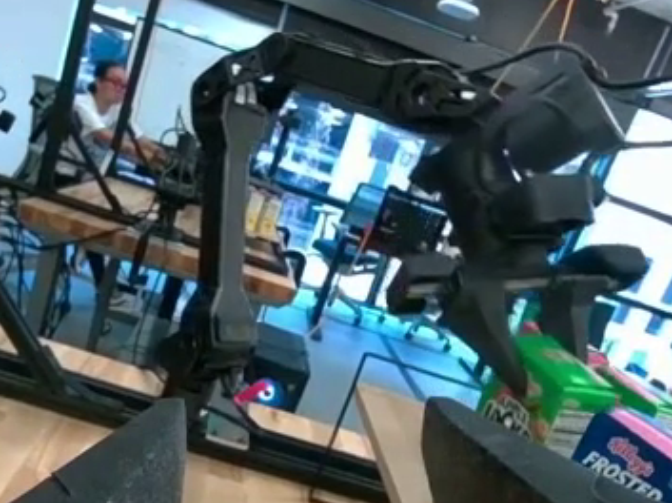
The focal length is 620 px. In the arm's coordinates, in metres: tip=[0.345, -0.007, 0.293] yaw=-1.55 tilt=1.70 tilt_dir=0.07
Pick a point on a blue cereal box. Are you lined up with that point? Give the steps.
Blue cereal box: at (631, 450)
Spot straight below the gripper: below the picture
Offset right in the picture ~ 0.198 m
Offset up in the picture ~ 0.191 m
Picture right, in the arm's axes = (cos(yaw), sin(yaw)) = (cos(-1.55), sin(-1.55)) = (0.021, -1.000)
Picture up, in the arm's axes = (-sin(yaw), cos(yaw)) = (1.000, 0.021)
Move = offset right * picture right + offset up * picture up = 0.198 * (0.021, -1.000) + 0.191 * (1.000, 0.021) = (0.195, -0.194) m
Goal = tip + move = (0.345, -0.007) + (0.195, -0.194) = (0.540, -0.201) m
Distance to move = sqrt(0.195**2 + (-0.194)**2) = 0.275 m
Lined up (within 0.02 m)? 0.275 >= 0.02, so no
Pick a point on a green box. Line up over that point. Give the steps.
Green box: at (572, 395)
Spot straight below the gripper: below the picture
Offset right in the picture ~ 0.191 m
Offset up in the picture ~ 0.249 m
Picture right, in the arm's axes = (cos(yaw), sin(yaw)) = (cos(-1.55), sin(-1.55)) = (0.021, -1.000)
Picture up, in the arm's axes = (-sin(yaw), cos(yaw)) = (1.000, 0.021)
Move = offset right * picture right + offset up * picture up = 0.191 * (0.021, -1.000) + 0.249 * (1.000, 0.021) = (0.253, -0.186) m
Goal = tip + move = (0.345, -0.007) + (0.253, -0.186) = (0.598, -0.193) m
Distance to move = sqrt(0.253**2 + (-0.186)**2) = 0.314 m
Lined up before the move (within 0.02 m)? 0.314 >= 0.02, so no
